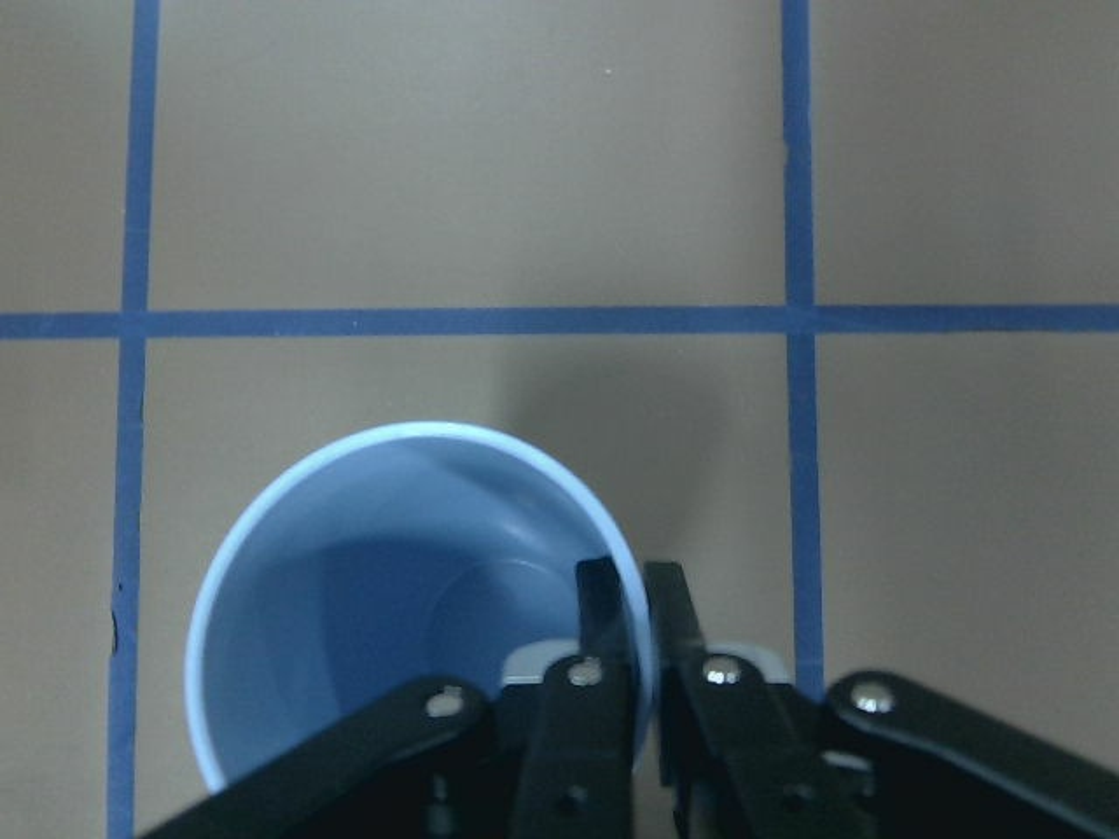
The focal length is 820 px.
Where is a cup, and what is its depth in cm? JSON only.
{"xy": [413, 551], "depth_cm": 20.8}
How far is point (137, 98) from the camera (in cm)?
30.1
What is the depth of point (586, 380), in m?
0.288
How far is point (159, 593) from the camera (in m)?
0.291
